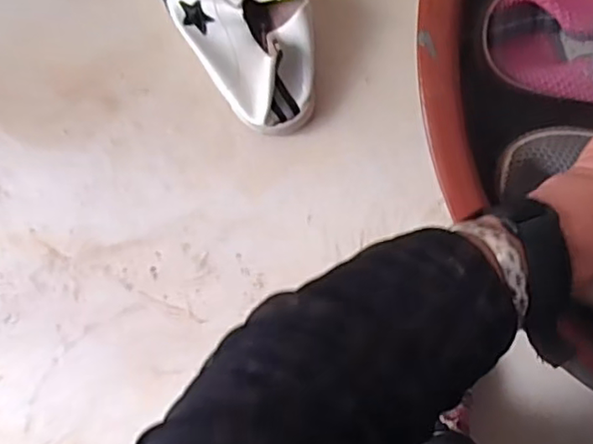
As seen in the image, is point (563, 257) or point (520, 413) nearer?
point (563, 257)

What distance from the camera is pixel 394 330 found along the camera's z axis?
0.24m

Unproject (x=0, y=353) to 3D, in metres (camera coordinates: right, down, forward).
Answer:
(-0.245, 0.115, 0.587)

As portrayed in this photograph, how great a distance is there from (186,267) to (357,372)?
0.36m

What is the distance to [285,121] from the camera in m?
0.53

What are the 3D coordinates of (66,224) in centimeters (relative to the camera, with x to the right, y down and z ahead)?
(-18.7, 0.5, 57.8)

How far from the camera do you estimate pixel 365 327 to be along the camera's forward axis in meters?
0.23

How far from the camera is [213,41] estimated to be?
20.84 inches

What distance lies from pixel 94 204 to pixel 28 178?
0.190 feet

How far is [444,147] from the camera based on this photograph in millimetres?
384

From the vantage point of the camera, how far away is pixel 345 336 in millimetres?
227

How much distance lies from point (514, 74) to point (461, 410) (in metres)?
0.27

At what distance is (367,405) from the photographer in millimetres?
222

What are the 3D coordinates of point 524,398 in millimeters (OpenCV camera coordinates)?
(210, 164, 532)

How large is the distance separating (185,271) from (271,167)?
116 mm

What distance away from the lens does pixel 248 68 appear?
1.725ft

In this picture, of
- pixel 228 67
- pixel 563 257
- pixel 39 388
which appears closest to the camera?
pixel 563 257

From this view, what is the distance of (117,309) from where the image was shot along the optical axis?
57.5 centimetres

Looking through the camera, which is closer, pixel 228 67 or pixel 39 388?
pixel 228 67

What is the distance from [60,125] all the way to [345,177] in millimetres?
239

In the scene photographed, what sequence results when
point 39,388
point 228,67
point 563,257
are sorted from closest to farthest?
point 563,257
point 228,67
point 39,388

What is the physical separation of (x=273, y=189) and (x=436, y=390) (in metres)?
0.33

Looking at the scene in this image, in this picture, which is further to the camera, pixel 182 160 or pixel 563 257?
pixel 182 160
